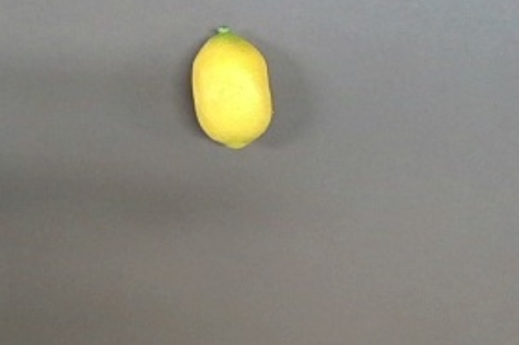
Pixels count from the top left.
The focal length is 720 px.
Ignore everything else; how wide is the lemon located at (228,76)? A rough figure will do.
6 cm
